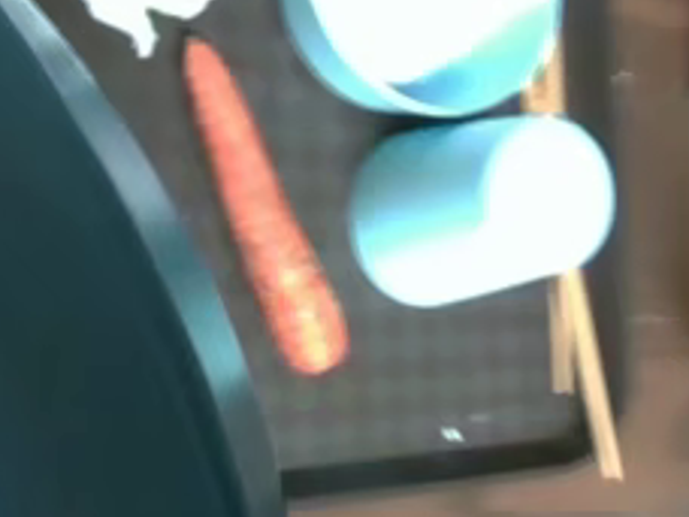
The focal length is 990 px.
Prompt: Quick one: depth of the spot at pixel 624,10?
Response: ~50.9 centimetres

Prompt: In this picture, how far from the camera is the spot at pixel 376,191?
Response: ~40.2 centimetres

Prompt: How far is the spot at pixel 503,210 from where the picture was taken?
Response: ~35.0 centimetres

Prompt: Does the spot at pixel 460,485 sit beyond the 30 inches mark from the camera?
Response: no

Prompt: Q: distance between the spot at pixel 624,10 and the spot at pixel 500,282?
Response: ~20.1 centimetres

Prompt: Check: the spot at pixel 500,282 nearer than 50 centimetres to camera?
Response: yes

